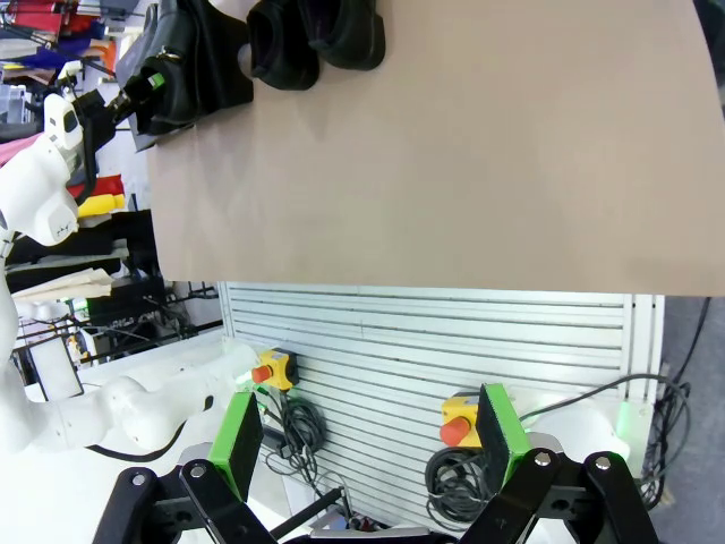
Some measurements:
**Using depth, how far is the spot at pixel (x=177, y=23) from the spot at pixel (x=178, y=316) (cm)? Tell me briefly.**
283.1 cm or so.

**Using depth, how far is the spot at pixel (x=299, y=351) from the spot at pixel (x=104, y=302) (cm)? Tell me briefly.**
242.1 cm or so.

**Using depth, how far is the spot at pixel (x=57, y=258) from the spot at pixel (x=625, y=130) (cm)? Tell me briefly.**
209.0 cm or so.

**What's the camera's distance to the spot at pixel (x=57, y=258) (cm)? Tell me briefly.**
155.5 cm, roughly.

